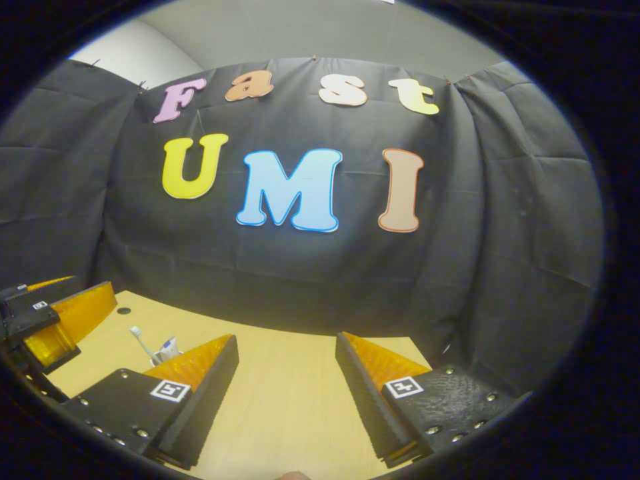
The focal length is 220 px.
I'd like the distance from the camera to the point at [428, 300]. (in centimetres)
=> 69.7 centimetres
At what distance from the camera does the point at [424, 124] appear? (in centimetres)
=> 67.2 centimetres
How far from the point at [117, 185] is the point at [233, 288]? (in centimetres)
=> 81.4 centimetres
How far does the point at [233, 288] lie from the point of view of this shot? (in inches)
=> 29.1 inches
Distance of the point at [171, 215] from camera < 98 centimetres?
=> yes
